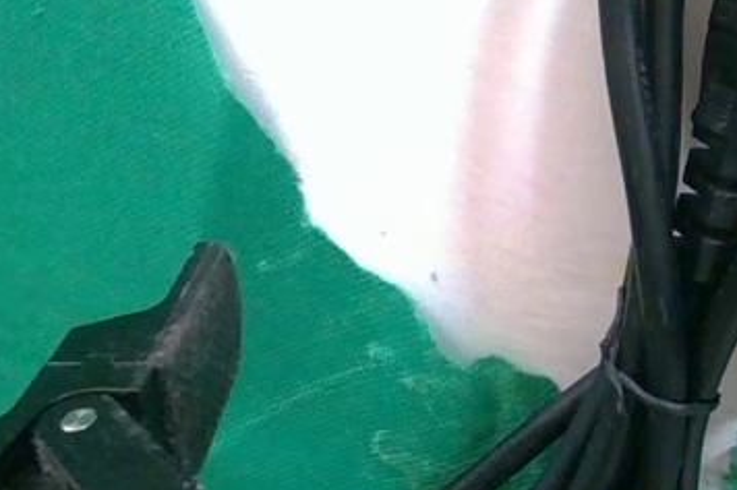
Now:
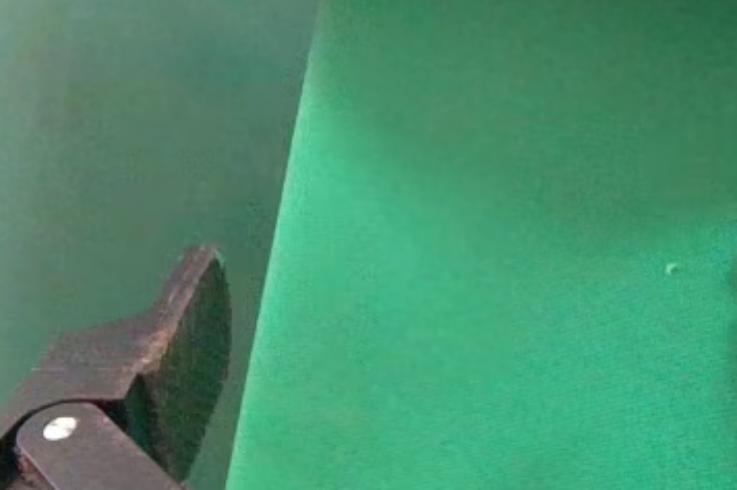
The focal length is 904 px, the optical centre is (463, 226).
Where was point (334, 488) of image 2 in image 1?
out of view
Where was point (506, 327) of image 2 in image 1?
out of view
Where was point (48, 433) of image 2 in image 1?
on the gripper
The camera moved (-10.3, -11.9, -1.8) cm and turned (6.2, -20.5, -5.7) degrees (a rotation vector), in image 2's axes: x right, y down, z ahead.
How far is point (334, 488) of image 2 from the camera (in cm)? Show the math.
Same point in image 1: out of view, so can't triangulate
Estimated depth ≈ 33.3 cm
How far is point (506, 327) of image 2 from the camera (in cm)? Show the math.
Same point in image 1: out of view, so can't triangulate
Estimated depth ≈ 27.4 cm
